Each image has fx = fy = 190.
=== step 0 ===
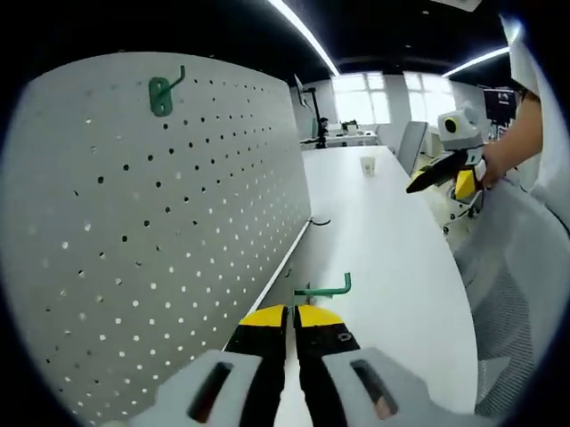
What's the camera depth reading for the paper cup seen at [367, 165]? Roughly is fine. The depth is 30 inches.
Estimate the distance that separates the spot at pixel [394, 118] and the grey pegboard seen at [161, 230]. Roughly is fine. Close to 245 inches.
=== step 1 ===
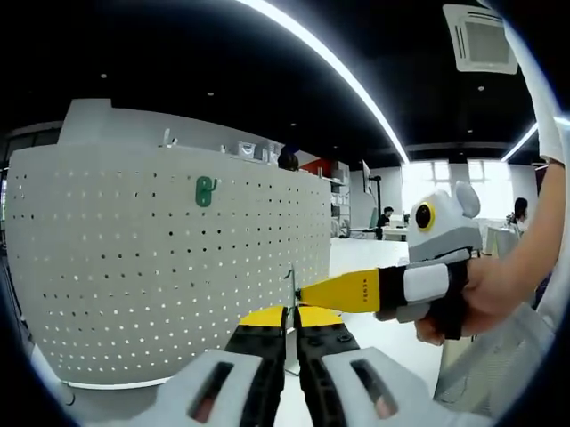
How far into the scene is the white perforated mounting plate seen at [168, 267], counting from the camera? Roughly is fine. Approximately 8 inches.
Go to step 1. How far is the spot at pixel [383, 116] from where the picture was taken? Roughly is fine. About 95 inches.
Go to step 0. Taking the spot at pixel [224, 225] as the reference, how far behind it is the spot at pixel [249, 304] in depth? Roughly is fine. Depth difference is 2 inches.
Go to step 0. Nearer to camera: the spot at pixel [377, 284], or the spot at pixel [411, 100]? It's the spot at pixel [377, 284].
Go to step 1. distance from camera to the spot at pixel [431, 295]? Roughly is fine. About 3 inches.
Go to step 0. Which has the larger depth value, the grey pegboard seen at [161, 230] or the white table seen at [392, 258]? The white table is deeper.
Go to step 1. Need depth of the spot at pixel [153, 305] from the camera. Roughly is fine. 7 inches.
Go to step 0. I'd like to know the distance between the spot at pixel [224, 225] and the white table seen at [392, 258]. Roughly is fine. That's roughly 12 inches.
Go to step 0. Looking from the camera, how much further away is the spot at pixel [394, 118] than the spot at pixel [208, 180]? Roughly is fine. Estimated 168 inches.
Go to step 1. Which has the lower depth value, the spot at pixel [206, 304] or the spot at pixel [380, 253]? The spot at pixel [206, 304] is closer to the camera.
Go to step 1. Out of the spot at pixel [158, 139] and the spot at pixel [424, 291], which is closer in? The spot at pixel [424, 291] sits closer.
